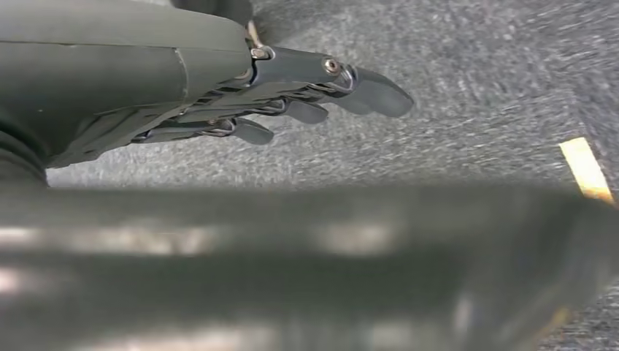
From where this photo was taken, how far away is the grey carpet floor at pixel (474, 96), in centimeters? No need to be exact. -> 35
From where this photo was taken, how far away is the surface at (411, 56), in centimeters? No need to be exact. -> 39
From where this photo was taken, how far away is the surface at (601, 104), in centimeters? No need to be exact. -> 30
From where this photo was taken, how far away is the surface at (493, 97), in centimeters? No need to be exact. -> 34
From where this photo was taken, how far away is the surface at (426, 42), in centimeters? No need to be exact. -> 39
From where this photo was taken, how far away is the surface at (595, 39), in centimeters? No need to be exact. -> 31
